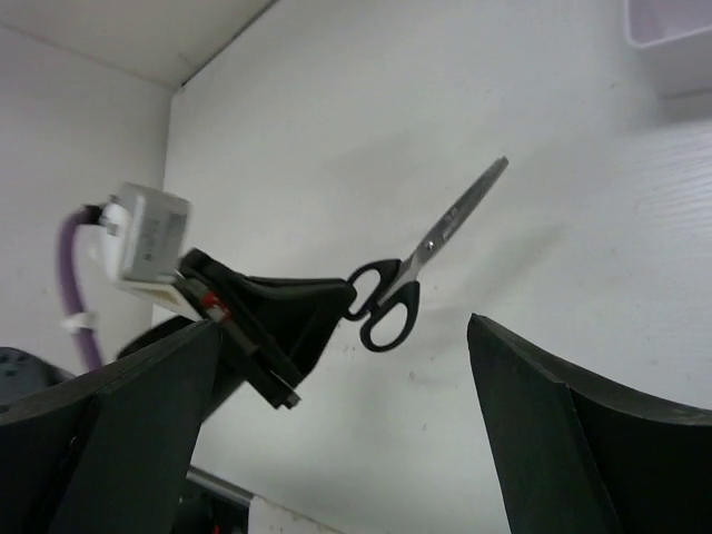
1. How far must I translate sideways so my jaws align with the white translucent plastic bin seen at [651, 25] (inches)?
Right by 7.2 in
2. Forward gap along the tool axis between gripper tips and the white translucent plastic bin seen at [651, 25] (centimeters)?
20.1 cm
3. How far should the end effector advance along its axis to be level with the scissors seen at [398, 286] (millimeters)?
109 mm
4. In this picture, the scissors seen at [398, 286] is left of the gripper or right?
Right
